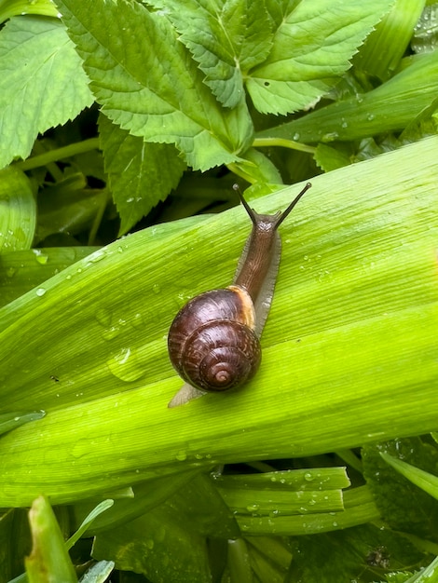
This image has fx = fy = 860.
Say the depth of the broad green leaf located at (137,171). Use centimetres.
21.4 cm
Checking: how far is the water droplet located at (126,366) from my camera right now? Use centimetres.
19.4 cm
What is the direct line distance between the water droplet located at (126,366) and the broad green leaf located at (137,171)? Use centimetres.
5.1 cm
